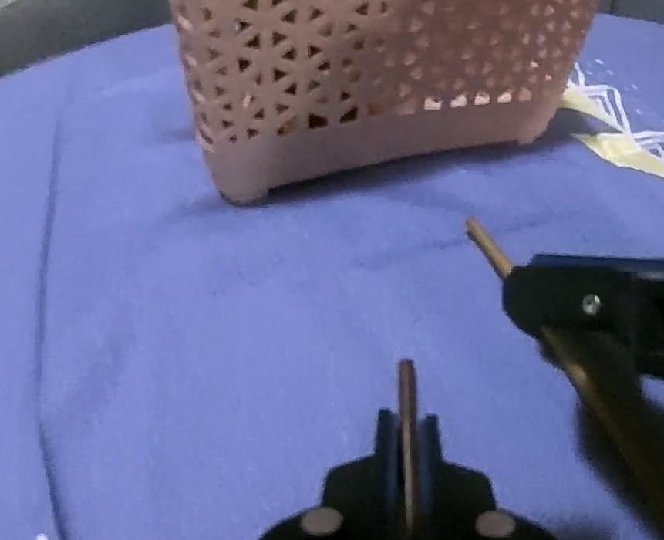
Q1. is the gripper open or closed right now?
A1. it looks closed, with its jaws held around a thin brown stick.

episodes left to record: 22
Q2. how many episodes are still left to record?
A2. 22 episodes

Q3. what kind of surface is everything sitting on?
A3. it's a surface covered with a blue-purple cloth that has a few creases.

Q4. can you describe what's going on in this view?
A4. a pinkish basket with triangular cutouts stands on a blue-purple cloth. black gripper parts come in from the bottom and the right, each with a thin brown stick. there's also a bit of yellow and white pattern near the right edge.

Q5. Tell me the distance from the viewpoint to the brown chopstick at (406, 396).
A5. roughly 12.6 centimetres

